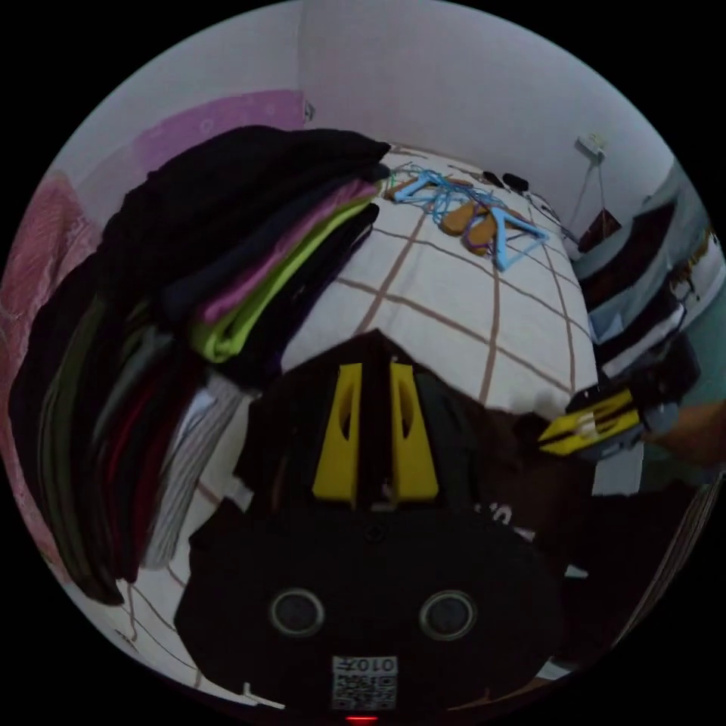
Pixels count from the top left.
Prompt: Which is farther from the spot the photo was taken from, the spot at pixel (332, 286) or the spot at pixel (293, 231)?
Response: the spot at pixel (332, 286)

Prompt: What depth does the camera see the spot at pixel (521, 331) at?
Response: 387 mm

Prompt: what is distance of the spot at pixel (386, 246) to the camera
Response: 461 mm

